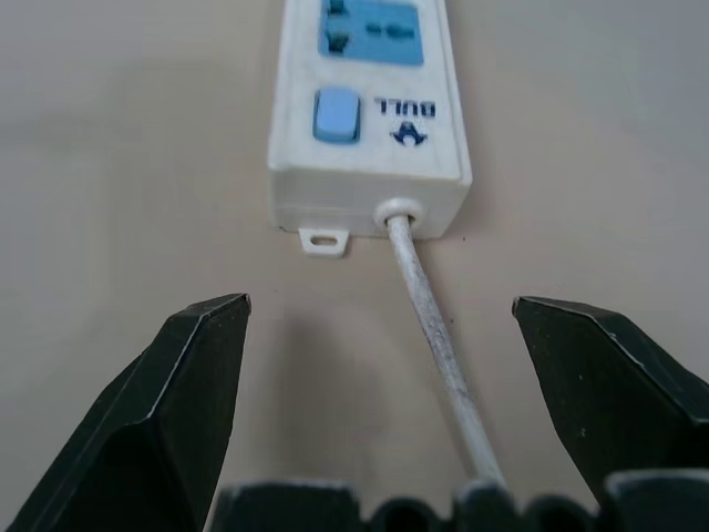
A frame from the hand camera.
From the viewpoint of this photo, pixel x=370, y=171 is 11.7 cm away.
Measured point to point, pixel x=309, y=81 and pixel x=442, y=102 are 4.1 cm apart.
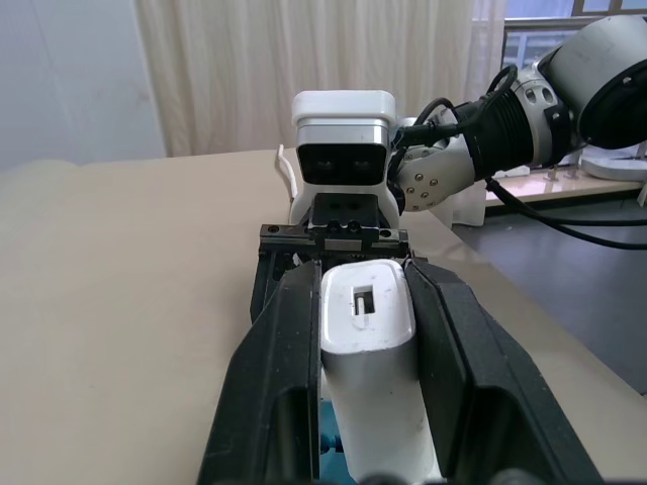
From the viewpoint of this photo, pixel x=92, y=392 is 21.1 cm away.
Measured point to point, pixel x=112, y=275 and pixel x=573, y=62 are 36.9 cm apart.
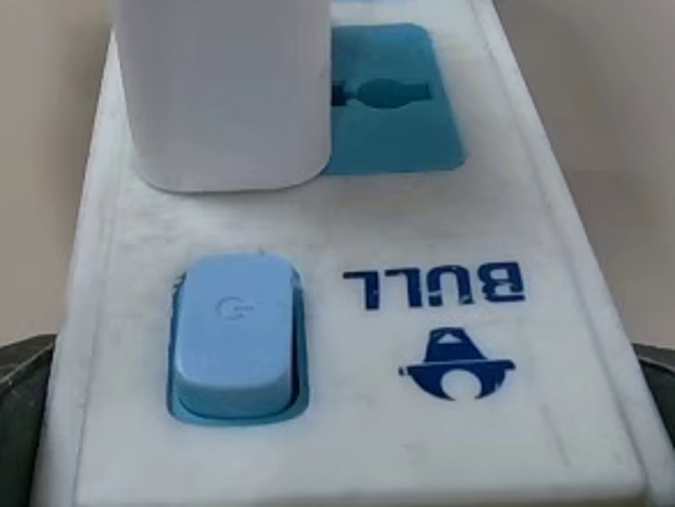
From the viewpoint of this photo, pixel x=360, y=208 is 9.7 cm away.
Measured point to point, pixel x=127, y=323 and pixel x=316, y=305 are 1.8 cm apart.
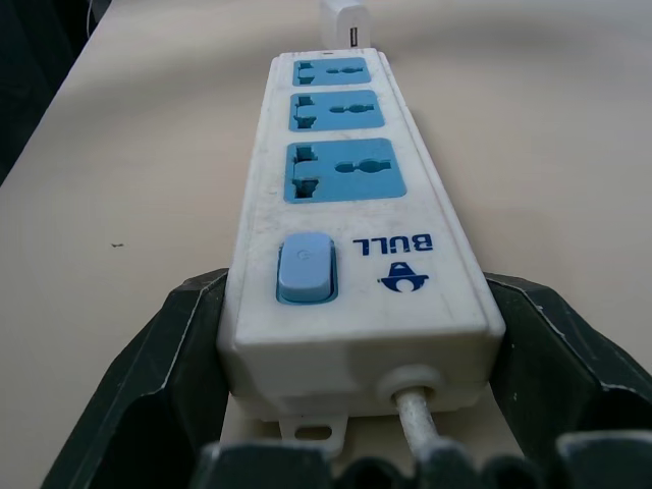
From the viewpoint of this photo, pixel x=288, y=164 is 11.4 cm away.
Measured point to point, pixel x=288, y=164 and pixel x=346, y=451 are 7.5 cm apart.
